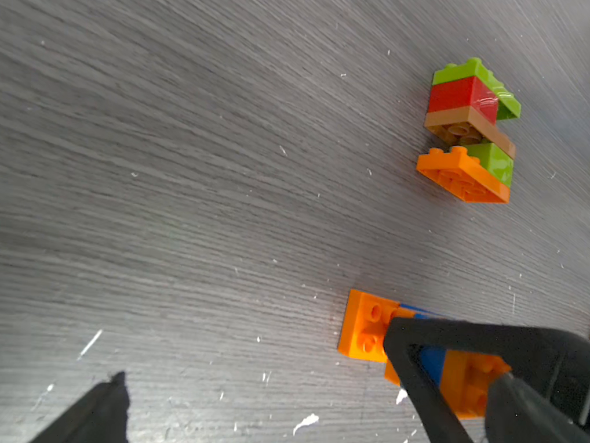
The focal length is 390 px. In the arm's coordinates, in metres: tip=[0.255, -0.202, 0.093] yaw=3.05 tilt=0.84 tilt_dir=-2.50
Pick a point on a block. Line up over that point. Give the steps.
Block: at (459, 172)
Spot straight below the gripper: (176, 329)
Error right in the image ≈ 0.166 m
Error up in the image ≈ 0.065 m
Image right, in the arm's axes = (cos(yaw), sin(yaw)) = (cos(3.05), sin(3.05)) = (-0.996, 0.091)
Image up, in the arm's axes = (-sin(yaw), cos(yaw)) = (-0.091, -0.996)
Move = error right × image right + error up × image up = 0.166 × (-0.996, 0.091) + 0.065 × (-0.091, -0.996) = (-0.171, -0.050) m
New position = tip + move = (0.255, -0.202) + (-0.171, -0.050) = (0.084, -0.252) m
Length of the move = √((-0.171)² + (-0.050)²) = 0.178 m
Already lined up (within 0.02 m)? 0.178 ≥ 0.02, so no
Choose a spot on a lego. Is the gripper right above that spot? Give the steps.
Lego: at (459, 126)
Spot straight below the gripper: (176, 329)
Error right in the image ≈ 0.174 m
Error up in the image ≈ 0.093 m
Image right, in the arm's axes = (cos(yaw), sin(yaw)) = (cos(3.05), sin(3.05)) = (-0.996, 0.091)
Image up, in the arm's axes = (-sin(yaw), cos(yaw)) = (-0.091, -0.996)
Move = error right × image right + error up × image up = 0.174 × (-0.996, 0.091) + 0.093 × (-0.091, -0.996) = (-0.182, -0.077) m
New position = tip + move = (0.255, -0.202) + (-0.182, -0.077) = (0.073, -0.279) m
Length of the move = √((-0.182)² + (-0.077)²) = 0.198 m
Lined up (within 0.02 m)? 0.198 ≥ 0.02, so no
